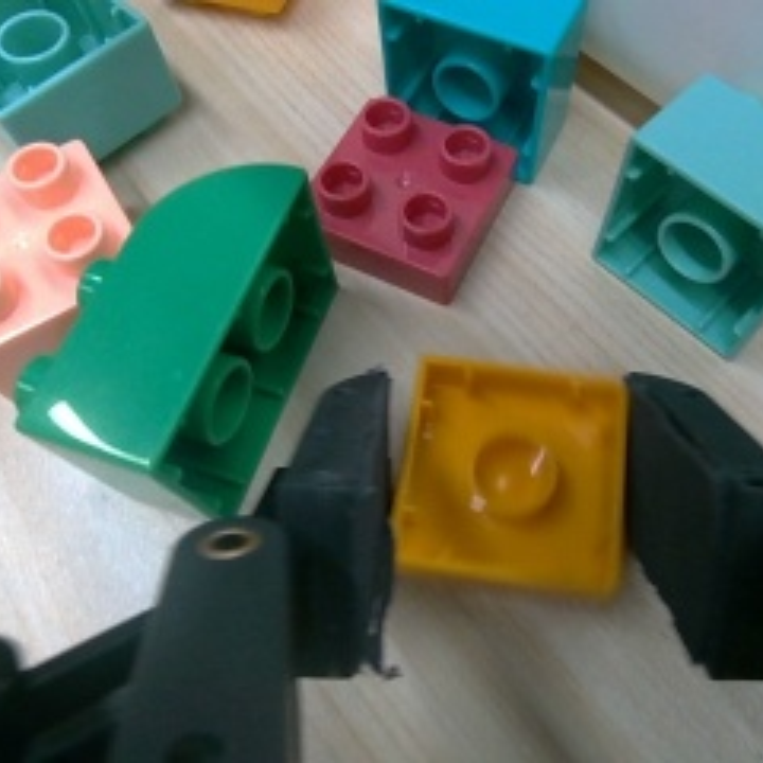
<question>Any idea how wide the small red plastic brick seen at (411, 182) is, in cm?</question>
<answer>3.0 cm</answer>
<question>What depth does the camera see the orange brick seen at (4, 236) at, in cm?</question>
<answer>10.9 cm</answer>
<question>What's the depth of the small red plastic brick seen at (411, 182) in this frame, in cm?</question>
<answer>12.5 cm</answer>
